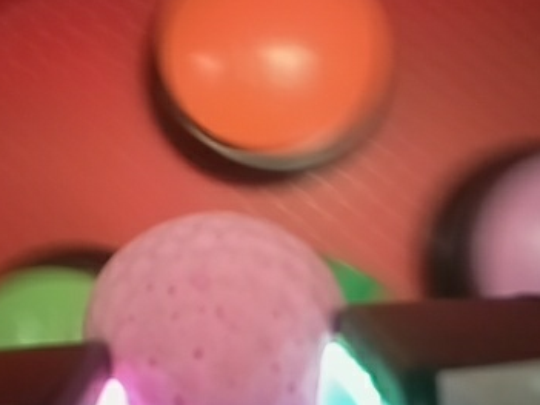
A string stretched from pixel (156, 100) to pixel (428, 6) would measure 112 mm.
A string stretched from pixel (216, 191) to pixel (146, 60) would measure 56 mm.
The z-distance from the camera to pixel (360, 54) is 163 mm.
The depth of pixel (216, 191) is 187 mm.
